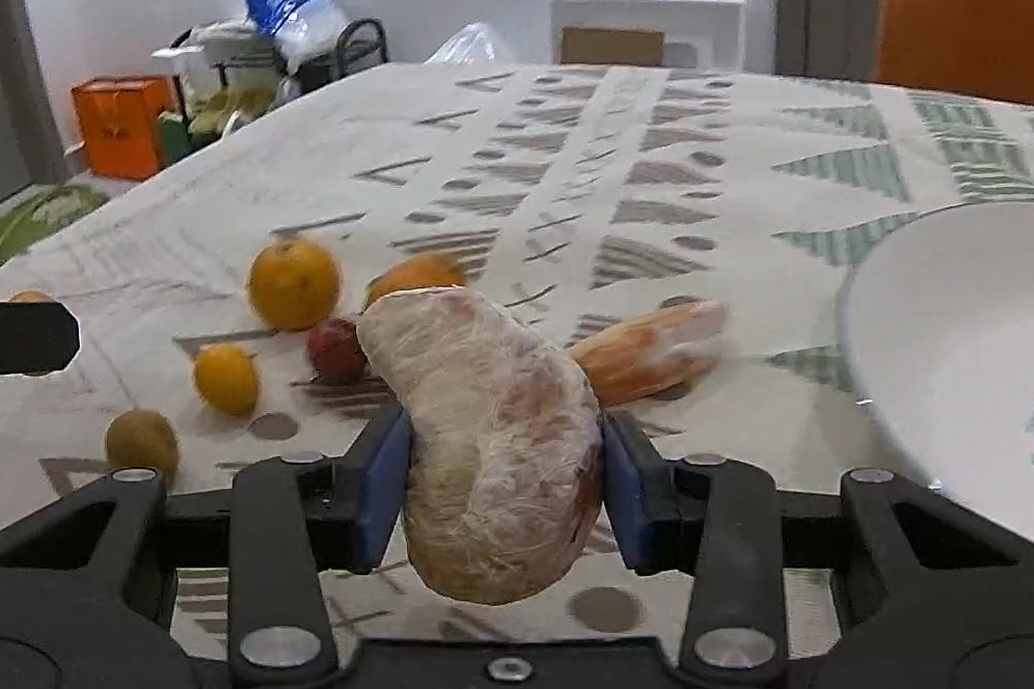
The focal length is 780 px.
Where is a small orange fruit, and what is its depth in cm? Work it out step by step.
Location: (294, 281)
Endpoints: (247, 284), (341, 284)
Size in pixels = 341 - 247 = 94 px
Real size ≈ 3.9 cm
Depth = focal length × real size / size in pixels = 780 × 3.9 / 94 = 32.4 cm
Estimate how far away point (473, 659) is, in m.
0.056
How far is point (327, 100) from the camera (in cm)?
59.1
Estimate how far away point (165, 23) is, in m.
2.267
